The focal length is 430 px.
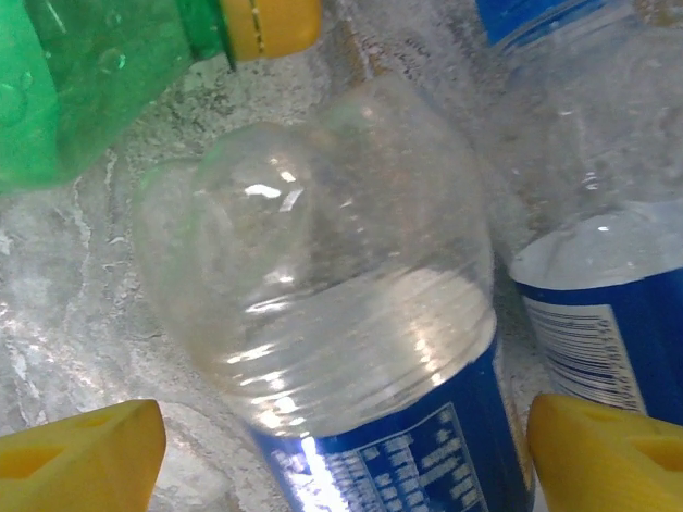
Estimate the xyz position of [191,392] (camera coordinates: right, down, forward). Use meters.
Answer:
(-0.043, 0.040, 0.122)

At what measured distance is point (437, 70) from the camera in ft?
0.38

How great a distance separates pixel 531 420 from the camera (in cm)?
9.3

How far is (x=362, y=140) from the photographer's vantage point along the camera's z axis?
11.6cm

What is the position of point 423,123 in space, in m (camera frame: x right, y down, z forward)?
(0.023, -0.037, 0.118)

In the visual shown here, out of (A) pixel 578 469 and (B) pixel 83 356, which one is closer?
(A) pixel 578 469

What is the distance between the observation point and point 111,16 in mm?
68

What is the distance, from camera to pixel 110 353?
117mm

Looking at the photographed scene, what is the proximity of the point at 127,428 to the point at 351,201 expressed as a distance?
0.07 metres

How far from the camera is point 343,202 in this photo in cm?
11.6

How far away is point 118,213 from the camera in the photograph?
0.11m

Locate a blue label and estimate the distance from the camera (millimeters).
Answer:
(393, 460), 71 millimeters

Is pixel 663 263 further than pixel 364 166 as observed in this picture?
No

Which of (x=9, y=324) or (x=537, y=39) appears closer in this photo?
(x=537, y=39)

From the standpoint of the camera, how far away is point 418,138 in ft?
0.39

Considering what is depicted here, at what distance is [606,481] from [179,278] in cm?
10.2

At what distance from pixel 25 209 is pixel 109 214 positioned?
0.02 meters

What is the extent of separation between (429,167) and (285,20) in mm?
60
